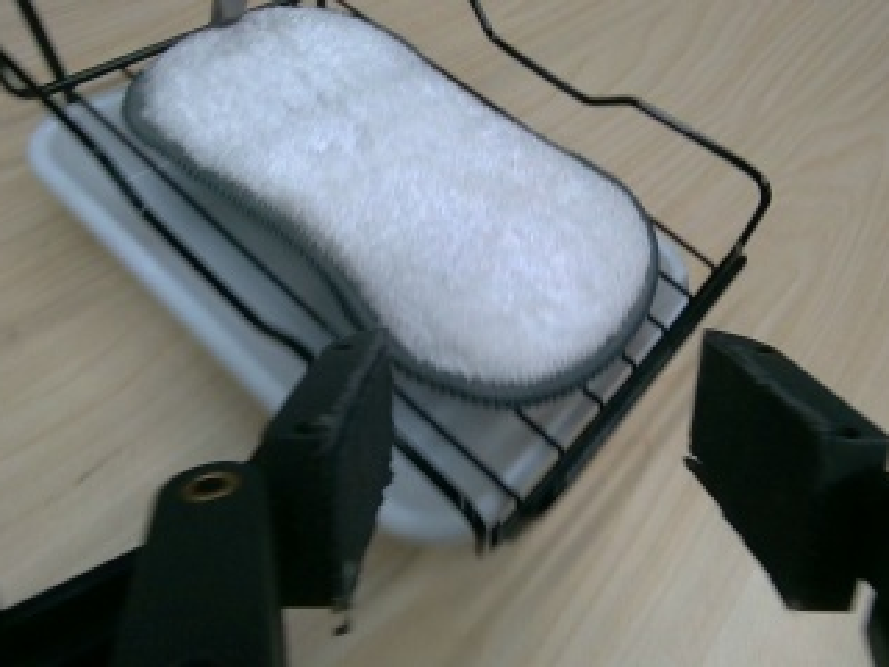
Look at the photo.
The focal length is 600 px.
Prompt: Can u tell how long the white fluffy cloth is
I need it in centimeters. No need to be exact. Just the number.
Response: 16

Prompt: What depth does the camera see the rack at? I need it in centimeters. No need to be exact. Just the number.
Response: 17

